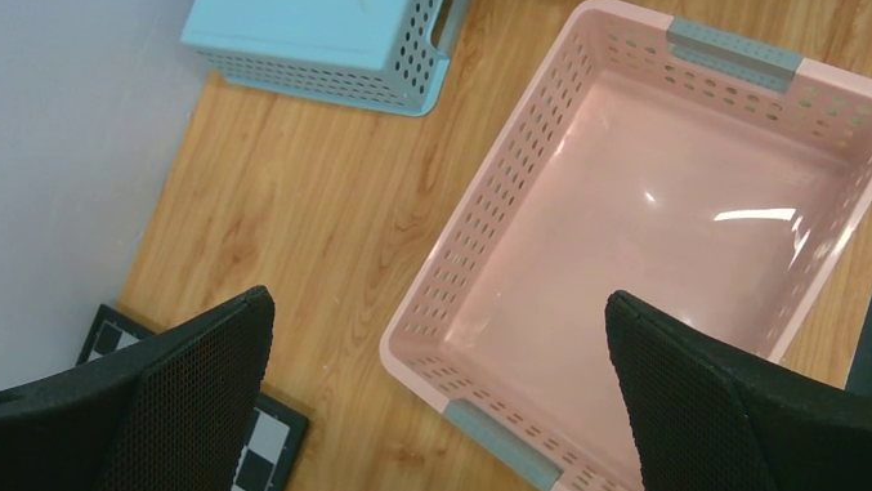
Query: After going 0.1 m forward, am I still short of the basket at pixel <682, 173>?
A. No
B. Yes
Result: B
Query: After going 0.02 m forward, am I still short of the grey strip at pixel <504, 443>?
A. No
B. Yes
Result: B
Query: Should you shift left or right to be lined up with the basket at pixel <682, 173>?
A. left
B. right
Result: B
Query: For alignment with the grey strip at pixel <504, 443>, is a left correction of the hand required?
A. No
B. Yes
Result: A
